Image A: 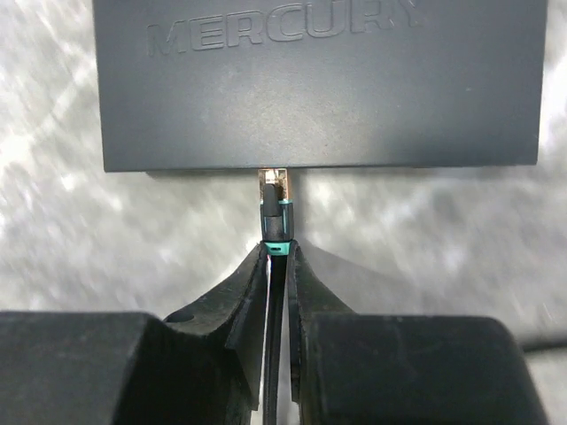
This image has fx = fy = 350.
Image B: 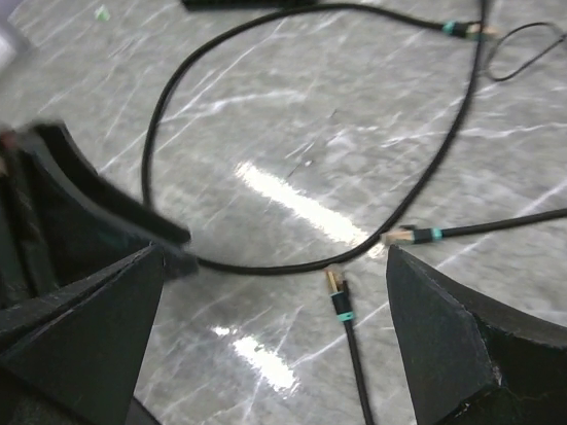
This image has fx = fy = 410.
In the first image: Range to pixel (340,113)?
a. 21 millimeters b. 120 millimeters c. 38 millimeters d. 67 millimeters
b

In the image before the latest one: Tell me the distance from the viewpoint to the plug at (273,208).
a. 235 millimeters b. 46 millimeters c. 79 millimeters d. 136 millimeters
d

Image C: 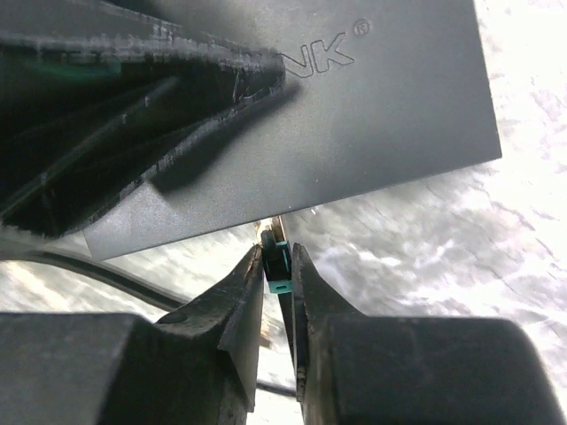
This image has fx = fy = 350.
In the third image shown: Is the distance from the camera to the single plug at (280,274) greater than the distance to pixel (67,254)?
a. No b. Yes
a

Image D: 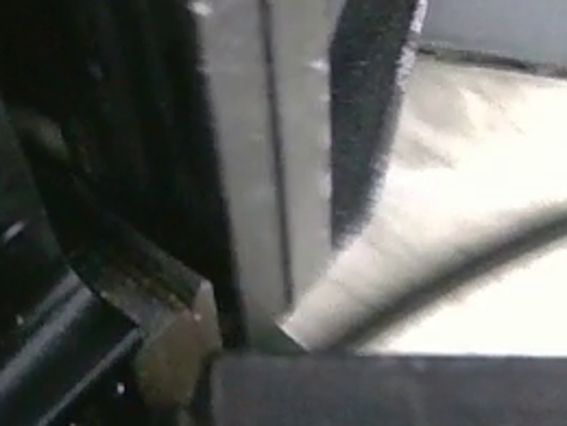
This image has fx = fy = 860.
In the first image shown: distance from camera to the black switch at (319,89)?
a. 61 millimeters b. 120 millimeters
b

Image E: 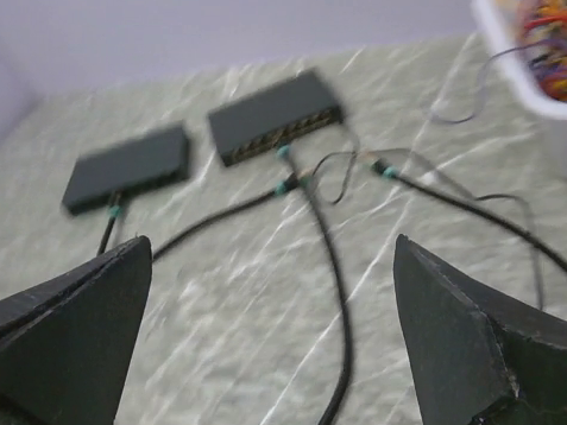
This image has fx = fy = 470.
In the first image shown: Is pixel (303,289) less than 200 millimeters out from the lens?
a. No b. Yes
b

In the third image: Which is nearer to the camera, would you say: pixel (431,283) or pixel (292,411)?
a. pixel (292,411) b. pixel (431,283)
b

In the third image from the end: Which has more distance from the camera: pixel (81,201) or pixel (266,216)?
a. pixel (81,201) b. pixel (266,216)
b

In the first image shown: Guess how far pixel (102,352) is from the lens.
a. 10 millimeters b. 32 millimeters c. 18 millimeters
b

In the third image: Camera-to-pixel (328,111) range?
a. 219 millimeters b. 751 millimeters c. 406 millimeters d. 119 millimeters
d

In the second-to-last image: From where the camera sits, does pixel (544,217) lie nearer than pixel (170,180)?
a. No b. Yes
a

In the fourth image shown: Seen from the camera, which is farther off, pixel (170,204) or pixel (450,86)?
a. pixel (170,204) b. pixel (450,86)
b

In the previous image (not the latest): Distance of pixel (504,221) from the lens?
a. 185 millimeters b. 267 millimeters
a

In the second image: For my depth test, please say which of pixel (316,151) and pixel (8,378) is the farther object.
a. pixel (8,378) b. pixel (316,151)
b

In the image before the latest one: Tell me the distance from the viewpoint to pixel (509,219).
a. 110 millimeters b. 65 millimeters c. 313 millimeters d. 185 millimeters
d

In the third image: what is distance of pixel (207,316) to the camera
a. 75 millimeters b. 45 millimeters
a

